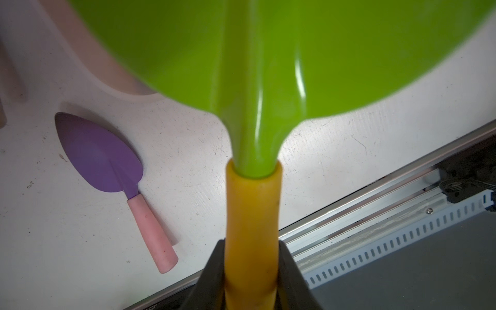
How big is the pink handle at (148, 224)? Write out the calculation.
Physical size ≈ 10.0 cm
Edge pixels: (134, 196), (170, 269)
Size in pixels = √((170 - 134)² + (269 - 196)²) = 81 px
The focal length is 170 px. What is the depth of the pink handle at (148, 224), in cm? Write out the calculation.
Distance = focal length · physical size / size in pixels = 170 · 10.0 / 81 = 21.0 cm
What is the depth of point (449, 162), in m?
0.243
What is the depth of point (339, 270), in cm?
29.5
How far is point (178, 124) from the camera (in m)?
0.209
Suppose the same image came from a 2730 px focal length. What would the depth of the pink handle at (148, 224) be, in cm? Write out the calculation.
Distance = focal length · physical size / size in pixels = 2730 · 10.0 / 81 = 337.0 cm
